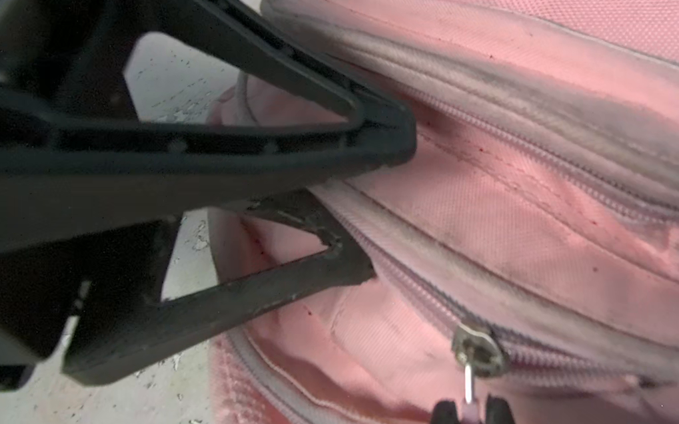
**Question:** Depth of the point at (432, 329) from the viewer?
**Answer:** 11.4 centimetres.

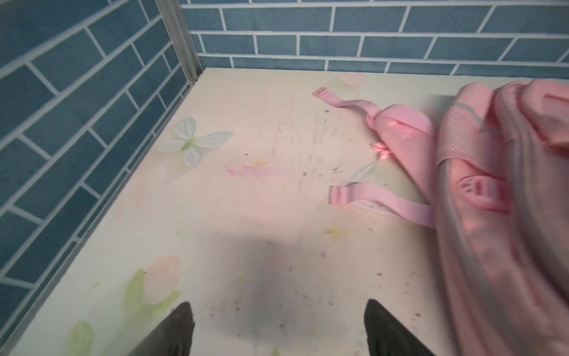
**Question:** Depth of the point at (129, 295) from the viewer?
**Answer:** 19.8 centimetres.

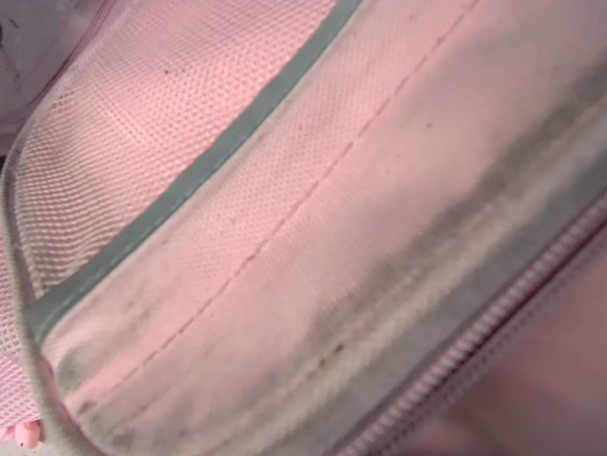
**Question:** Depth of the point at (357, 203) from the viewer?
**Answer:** 8.9 centimetres.

